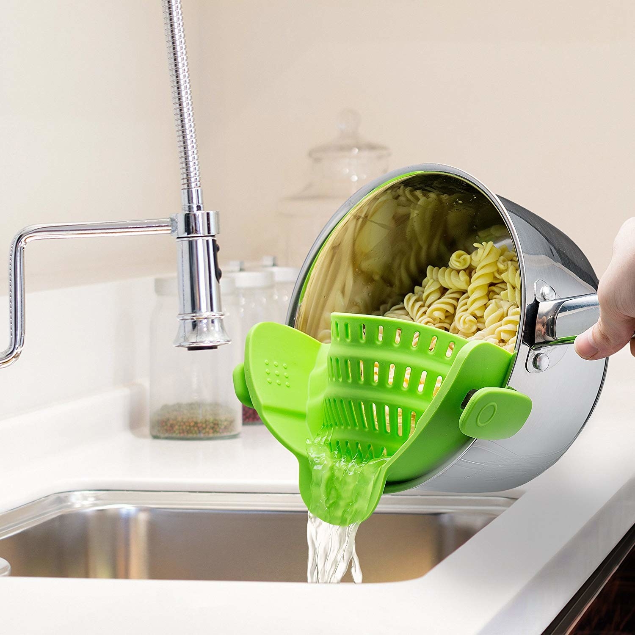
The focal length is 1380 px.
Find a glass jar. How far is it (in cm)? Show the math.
Position in the image: (193, 373)
Edge pixels: (175, 278), (197, 438)
Apparent span = √((197 − 175)² + (438 − 278)²) = 162 px
Real span ≈ 15.4 cm
Depth = focal length × real span / apparent span = 1380 × 15.4 / 162 = 131.2 cm
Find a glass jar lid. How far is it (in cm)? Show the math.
Position in the image: (349, 141)
Edge pixels: (308, 150), (386, 146)
Apparent span = √((386 − 308)² + (150 − 146)²) = 78 px
Real span ≈ 9.3 cm
Depth = focal length × real span / apparent span = 1380 × 9.3 / 78 = 164.5 cm
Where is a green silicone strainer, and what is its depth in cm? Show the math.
Position in the image: (378, 394)
Edge pixels: (236, 384), (531, 407)
Apparent span = √((531 − 236)² + (407 − 384)²) = 296 px
Real span ≈ 20.1 cm
Depth = focal length × real span / apparent span = 1380 × 20.1 / 296 = 93.7 cm
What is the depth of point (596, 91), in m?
1.520
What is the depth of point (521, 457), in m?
0.951
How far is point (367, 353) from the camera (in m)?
0.942
